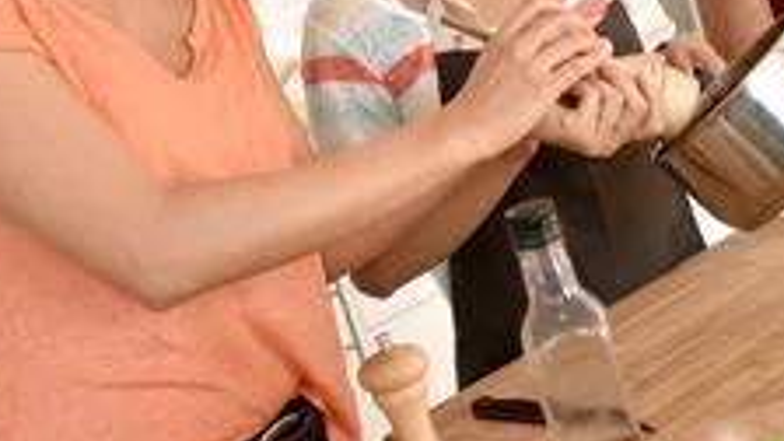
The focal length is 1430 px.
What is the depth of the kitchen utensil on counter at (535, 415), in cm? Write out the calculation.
Endpoints: (468, 407), (654, 424)
Real span ≈ 17.6 cm
Apparent span = sqrt((654 - 468)^2 + (424 - 407)^2) = 187 px
Depth = focal length * real span / apparent span = 1430 * 17.6 / 187 = 134.6 cm
